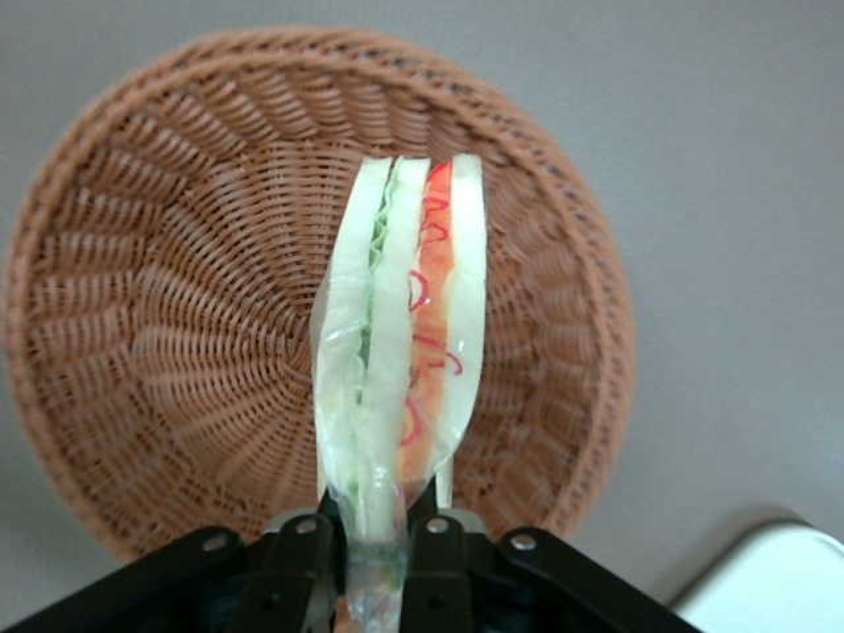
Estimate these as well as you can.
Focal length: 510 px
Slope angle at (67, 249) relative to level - 58 deg
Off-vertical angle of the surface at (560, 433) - 24 deg
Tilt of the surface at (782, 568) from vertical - 89 deg
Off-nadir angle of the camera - 11 deg
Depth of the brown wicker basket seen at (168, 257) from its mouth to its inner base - 1.9 inches
